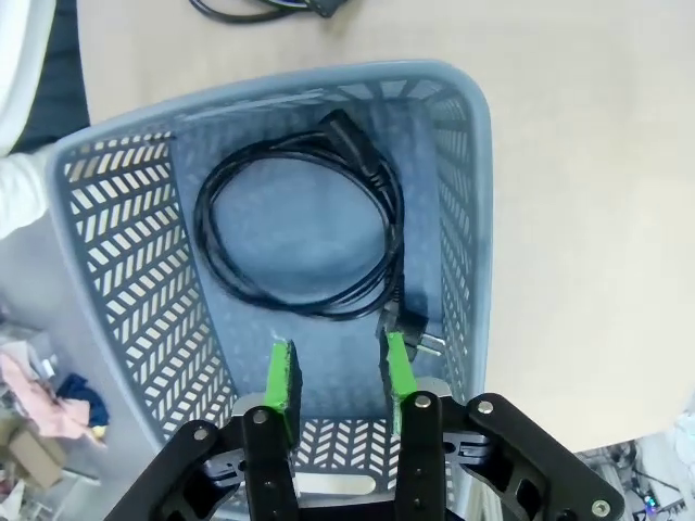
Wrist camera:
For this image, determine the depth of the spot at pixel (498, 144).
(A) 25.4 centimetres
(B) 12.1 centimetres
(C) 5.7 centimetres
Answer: A
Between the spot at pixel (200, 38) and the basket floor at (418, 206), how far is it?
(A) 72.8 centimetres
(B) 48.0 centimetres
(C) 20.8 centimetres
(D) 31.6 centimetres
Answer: C
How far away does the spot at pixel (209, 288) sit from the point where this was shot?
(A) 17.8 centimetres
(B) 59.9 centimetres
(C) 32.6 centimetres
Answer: C
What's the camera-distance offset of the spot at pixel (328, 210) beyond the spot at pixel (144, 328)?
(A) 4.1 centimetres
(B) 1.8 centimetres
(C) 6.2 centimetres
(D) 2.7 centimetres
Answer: A
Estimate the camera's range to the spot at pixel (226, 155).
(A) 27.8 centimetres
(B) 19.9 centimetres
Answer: A
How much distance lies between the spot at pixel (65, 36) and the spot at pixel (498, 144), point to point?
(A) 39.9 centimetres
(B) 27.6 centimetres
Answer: A
